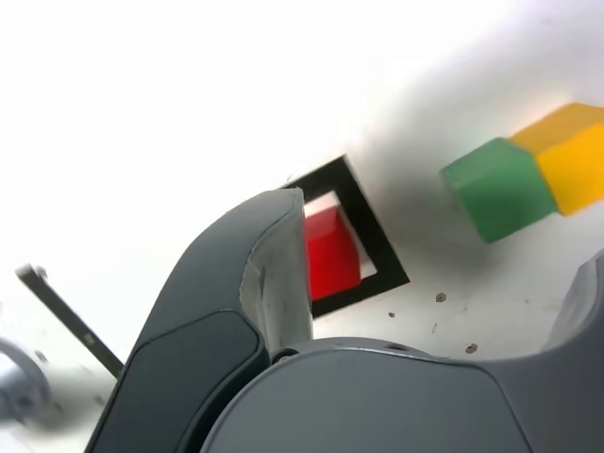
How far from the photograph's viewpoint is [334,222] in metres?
0.229

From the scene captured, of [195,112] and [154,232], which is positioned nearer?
[195,112]

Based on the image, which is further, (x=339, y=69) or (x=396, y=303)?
(x=396, y=303)

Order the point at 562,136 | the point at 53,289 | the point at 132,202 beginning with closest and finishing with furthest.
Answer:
the point at 562,136 < the point at 132,202 < the point at 53,289

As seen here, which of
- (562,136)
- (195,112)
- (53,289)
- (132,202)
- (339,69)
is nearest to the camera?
(562,136)

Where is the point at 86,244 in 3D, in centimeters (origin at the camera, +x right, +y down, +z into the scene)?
(-16.7, 1.4, 28.8)

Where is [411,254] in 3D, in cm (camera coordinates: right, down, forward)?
(7.9, 1.9, 25.9)

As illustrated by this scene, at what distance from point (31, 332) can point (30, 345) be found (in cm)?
1.7

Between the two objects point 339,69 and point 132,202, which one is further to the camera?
point 132,202

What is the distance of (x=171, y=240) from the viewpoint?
0.909 ft

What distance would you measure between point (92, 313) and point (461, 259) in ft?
0.994

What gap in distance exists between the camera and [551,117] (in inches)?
8.19

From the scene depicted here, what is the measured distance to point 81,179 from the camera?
0.264 metres

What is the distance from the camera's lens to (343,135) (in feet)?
0.757

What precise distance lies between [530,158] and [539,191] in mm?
20

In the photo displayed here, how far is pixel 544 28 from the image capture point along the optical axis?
195 millimetres

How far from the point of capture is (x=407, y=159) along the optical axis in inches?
9.15

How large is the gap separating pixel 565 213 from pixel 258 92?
18.6 cm

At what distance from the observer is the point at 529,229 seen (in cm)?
24.2

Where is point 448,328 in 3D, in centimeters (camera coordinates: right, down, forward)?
(11.5, 7.8, 28.2)

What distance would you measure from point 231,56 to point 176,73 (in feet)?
0.120

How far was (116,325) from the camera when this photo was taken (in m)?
0.320

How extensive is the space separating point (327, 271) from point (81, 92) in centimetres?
19.6
